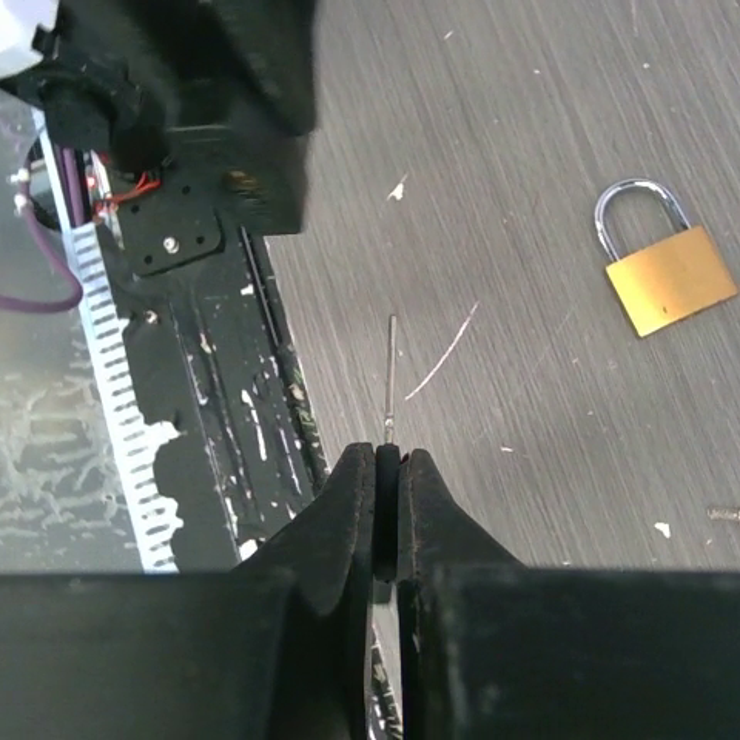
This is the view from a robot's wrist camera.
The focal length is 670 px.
Q1. Longest visible extent of the brass padlock at (672, 281), in cm? No need to be exact. Answer in a sentence.
A1. In the real world, the longest dimension of the brass padlock at (672, 281) is about 10 centimetres.

Q2. What would you say the width of the brass padlock at (672, 281) is, in cm? No need to be exact. Answer in a sentence.
A2. The brass padlock at (672, 281) has a width of 6 centimetres.

Q3. What's the range from the camera to the brass padlock at (672, 281), in cm? No need to be exact. Answer in a sentence.
A3. From the lens, the brass padlock at (672, 281) is about 41 centimetres away.

